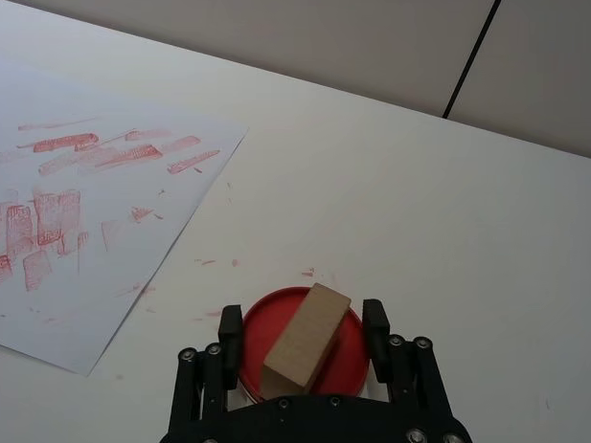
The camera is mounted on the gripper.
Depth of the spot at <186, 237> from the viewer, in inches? 9.2 inches
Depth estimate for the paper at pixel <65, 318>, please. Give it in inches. 7.5 inches
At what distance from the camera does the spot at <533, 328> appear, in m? 0.220 meters
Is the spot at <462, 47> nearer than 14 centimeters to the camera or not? no
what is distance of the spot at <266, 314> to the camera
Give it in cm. 18.1 centimeters
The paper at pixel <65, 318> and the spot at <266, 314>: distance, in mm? 104 millimeters
